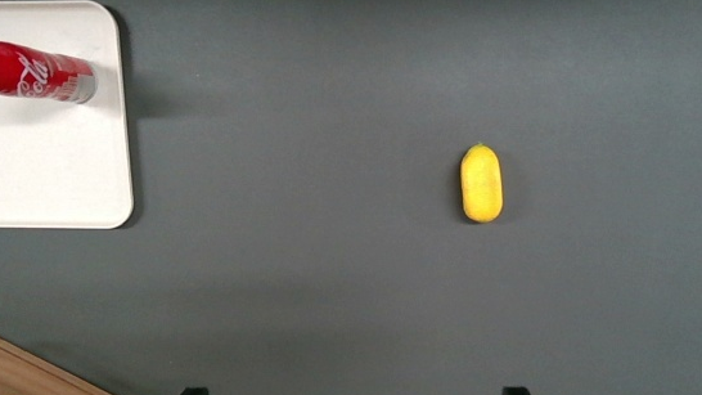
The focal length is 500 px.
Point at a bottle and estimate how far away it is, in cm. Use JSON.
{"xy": [26, 72], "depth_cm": 48.3}
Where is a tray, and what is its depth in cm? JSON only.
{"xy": [41, 161], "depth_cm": 60.8}
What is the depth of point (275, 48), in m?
0.57
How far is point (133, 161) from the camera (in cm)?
60.5
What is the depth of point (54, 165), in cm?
60.8
